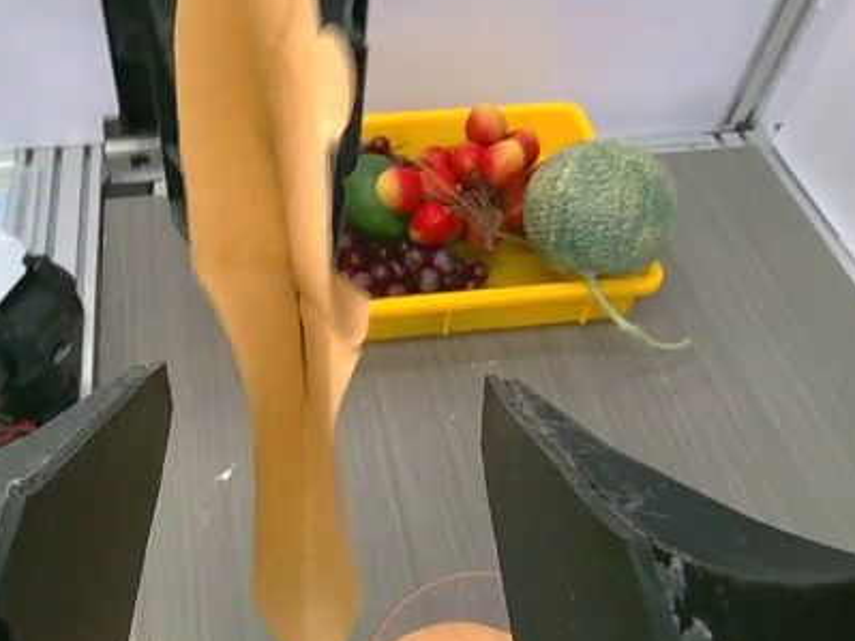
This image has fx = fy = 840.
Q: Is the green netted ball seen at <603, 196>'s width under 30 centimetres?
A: yes
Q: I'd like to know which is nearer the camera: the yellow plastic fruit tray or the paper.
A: paper
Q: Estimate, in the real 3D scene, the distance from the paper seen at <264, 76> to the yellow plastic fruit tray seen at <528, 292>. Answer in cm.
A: 58.8
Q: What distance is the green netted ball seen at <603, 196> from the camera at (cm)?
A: 64.1
